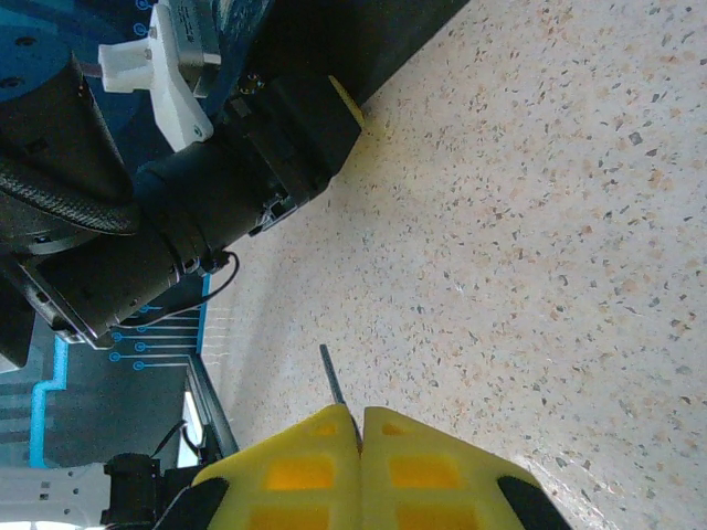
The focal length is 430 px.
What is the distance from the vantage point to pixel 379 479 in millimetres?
62

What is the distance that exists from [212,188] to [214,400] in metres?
0.52

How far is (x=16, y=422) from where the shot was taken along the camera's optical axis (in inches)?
27.76

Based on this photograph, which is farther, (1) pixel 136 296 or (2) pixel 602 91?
(1) pixel 136 296

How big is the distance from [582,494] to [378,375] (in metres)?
0.13

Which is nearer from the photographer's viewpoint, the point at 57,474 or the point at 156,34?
the point at 156,34

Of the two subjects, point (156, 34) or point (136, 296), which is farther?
point (156, 34)

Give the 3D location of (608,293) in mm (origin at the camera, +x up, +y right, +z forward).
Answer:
(-8, 84, 142)

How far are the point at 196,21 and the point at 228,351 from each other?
0.42 m

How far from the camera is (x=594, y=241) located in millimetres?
148

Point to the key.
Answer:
(331, 381)

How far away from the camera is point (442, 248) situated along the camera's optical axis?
216 millimetres

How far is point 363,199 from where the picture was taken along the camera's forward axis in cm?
28.7

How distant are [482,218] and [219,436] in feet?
1.72

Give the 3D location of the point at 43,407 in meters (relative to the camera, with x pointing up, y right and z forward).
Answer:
(-0.233, -0.524, 0.720)

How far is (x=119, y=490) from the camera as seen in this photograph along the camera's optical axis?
46.4cm

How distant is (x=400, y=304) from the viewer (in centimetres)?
24.4

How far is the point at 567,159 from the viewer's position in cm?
15.9
